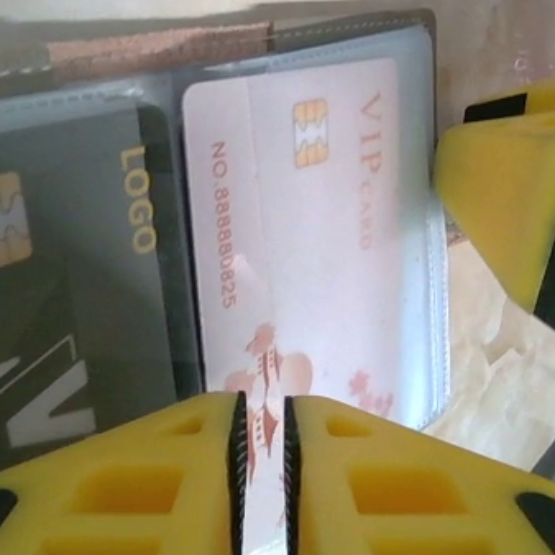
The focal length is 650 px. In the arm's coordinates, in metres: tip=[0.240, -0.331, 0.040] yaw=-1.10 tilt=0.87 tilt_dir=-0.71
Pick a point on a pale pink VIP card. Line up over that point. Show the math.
Pale pink VIP card: pixel (293, 151)
Spot straight below the gripper: (204, 395)
Offset right in the image ≈ 0.020 m
Offset up in the image ≈ 0.037 m
Image right, in the arm's axes = (cos(yaw), sin(yaw)) = (cos(-1.10), sin(-1.10)) = (0.454, -0.891)
Image up, in the arm's axes = (-sin(yaw), cos(yaw)) = (0.891, 0.454)
Move = offset right × image right + offset up × image up = 0.020 × (0.454, -0.891) + 0.037 × (0.891, 0.454) = (0.042, -0.001) m
Goal = tip + move = (0.240, -0.331) + (0.042, -0.001) = (0.282, -0.332) m
Distance to move = √(0.042² + (-0.001)²) = 0.042 m
Lined up already (within 0.02 m)? 0.042 ≥ 0.02, so no
